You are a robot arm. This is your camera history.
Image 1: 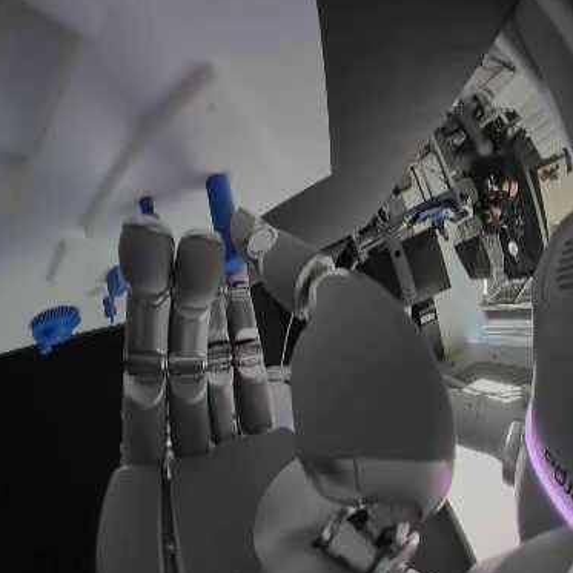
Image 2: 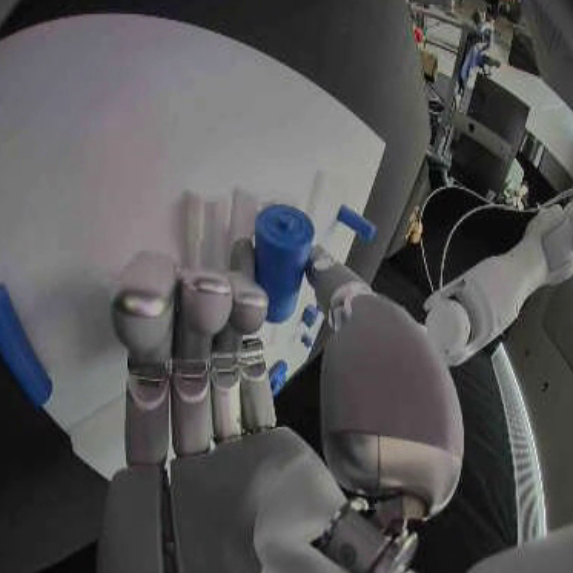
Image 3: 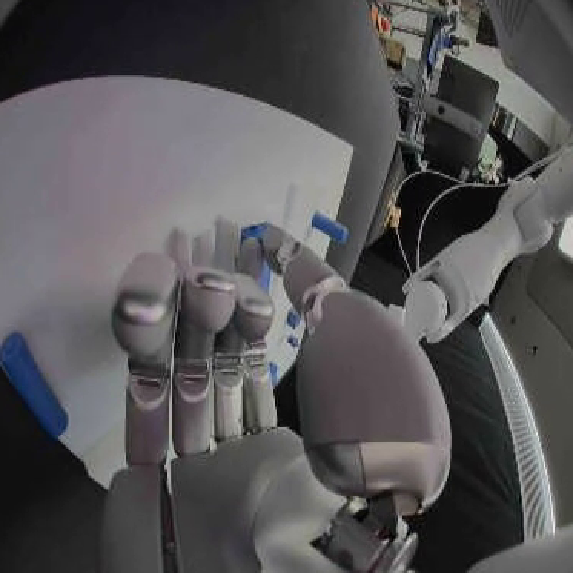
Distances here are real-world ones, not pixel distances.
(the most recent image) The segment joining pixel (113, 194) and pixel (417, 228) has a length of 3123 millimetres.
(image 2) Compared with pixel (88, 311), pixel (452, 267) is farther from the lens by 2160 millimetres.
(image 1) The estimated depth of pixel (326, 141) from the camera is 157 millimetres.
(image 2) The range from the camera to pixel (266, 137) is 117 millimetres.
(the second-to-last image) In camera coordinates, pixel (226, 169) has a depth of 108 millimetres.
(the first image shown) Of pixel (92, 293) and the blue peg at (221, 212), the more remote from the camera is pixel (92, 293).
